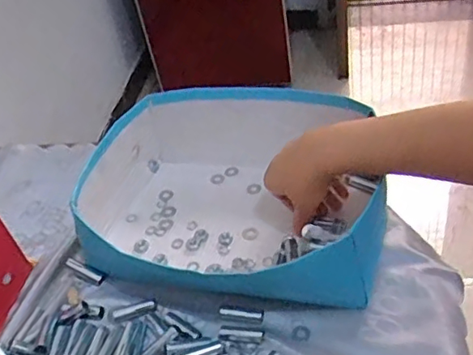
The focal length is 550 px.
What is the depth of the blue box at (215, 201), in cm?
55.9
